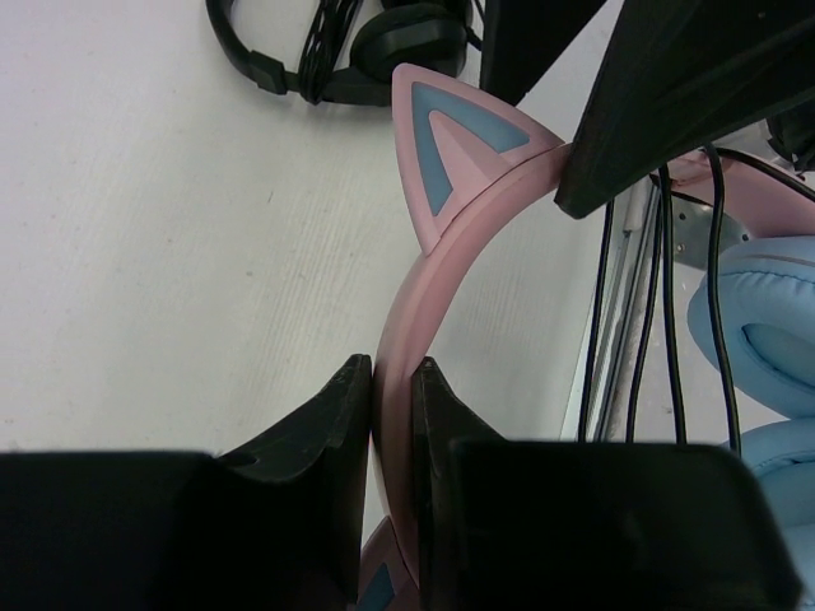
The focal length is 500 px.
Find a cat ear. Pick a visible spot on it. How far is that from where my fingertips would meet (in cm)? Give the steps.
Where the fingertips would meet: pixel (391, 367), depth ≈ 14.9 cm
Cat ear: pixel (462, 139), depth ≈ 14.0 cm
Forward = object depth − fingertip depth = 14.0 − 14.9 = -0.9 cm
Right of the fingertips ≈ 2.0 cm
Down from the fingertips ≈ -6.5 cm
Distance = √(forward² + right² + down²) = √((-0.9)² + 2.0² + (-6.5)²) = 6.9 cm
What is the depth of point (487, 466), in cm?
3.4
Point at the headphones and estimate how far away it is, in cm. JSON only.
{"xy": [428, 32], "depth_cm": 34.7}
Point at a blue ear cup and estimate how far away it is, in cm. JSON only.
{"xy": [765, 274], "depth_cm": 16.8}
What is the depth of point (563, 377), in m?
0.397
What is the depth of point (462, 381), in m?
0.386
